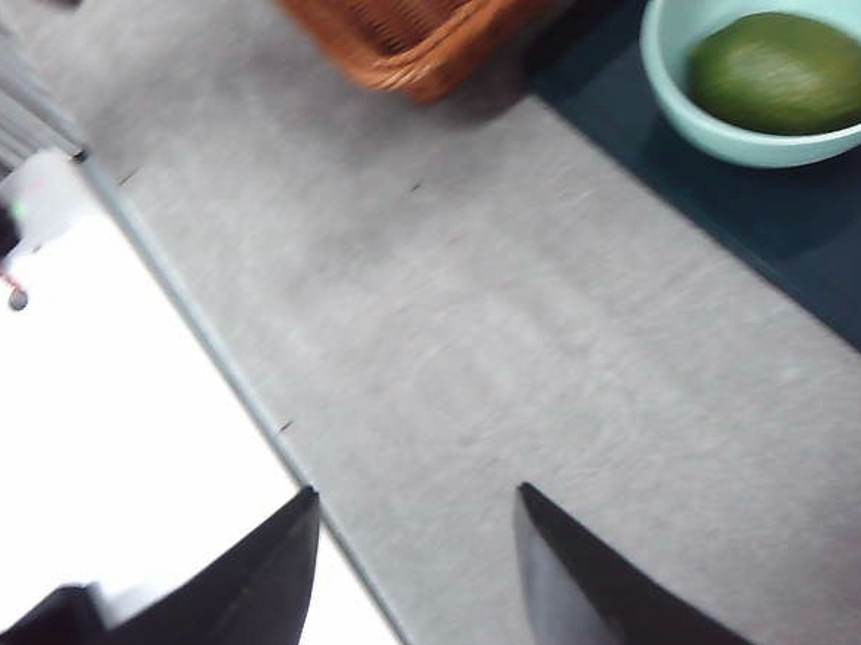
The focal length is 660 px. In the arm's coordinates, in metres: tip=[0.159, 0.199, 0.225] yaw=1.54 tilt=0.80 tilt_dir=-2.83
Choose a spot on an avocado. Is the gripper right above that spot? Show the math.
Avocado: at (775, 70)
Spot straight below the gripper: (555, 567)
Offset right in the image ≈ 0.115 m
Offset up in the image ≈ 0.201 m
Image right, in the arm's axes = (cos(yaw), sin(yaw)) = (cos(1.54), sin(1.54)) = (0.031, 1.000)
Image up, in the arm's axes = (-sin(yaw), cos(yaw)) = (-1.000, 0.031)
Move = offset right × image right + offset up × image up = 0.115 × (0.031, 1.000) + 0.201 × (-1.000, 0.031) = (-0.197, 0.121) m
New position = tip + move = (0.159, 0.199) + (-0.197, 0.121) = (-0.038, 0.320) m
Distance to move = √((-0.197)² + 0.121²) = 0.231 m
Lined up (within 0.02 m)? 0.231 ≥ 0.02, so no
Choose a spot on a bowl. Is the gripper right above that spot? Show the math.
Bowl: at (695, 110)
Spot straight below the gripper: (555, 567)
Offset right in the image ≈ 0.081 m
Offset up in the image ≈ 0.189 m
Image right, in the arm's axes = (cos(yaw), sin(yaw)) = (cos(1.54), sin(1.54)) = (0.031, 1.000)
Image up, in the arm's axes = (-sin(yaw), cos(yaw)) = (-1.000, 0.031)
Move = offset right × image right + offset up × image up = 0.081 × (0.031, 1.000) + 0.189 × (-1.000, 0.031) = (-0.186, 0.087) m
New position = tip + move = (0.159, 0.199) + (-0.186, 0.087) = (-0.027, 0.286) m
Distance to move = √((-0.186)² + 0.087²) = 0.205 m
Lined up (within 0.02 m)? 0.205 ≥ 0.02, so no
